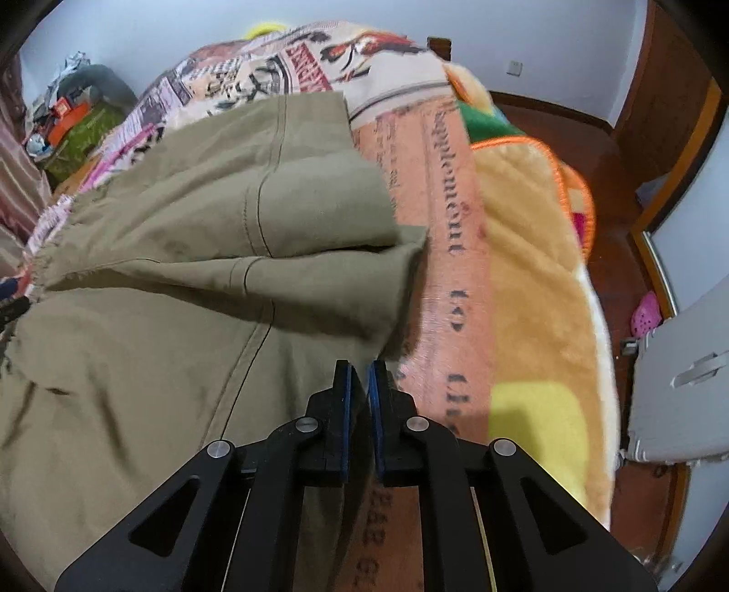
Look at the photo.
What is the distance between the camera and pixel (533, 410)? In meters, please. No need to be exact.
0.11 meters

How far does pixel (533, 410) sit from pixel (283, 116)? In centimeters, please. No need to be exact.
29 centimeters

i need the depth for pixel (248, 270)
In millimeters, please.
121 millimeters

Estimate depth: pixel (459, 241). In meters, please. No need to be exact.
0.15 meters

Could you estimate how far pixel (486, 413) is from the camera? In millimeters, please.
113 millimeters

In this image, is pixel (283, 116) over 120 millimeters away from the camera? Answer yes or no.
yes

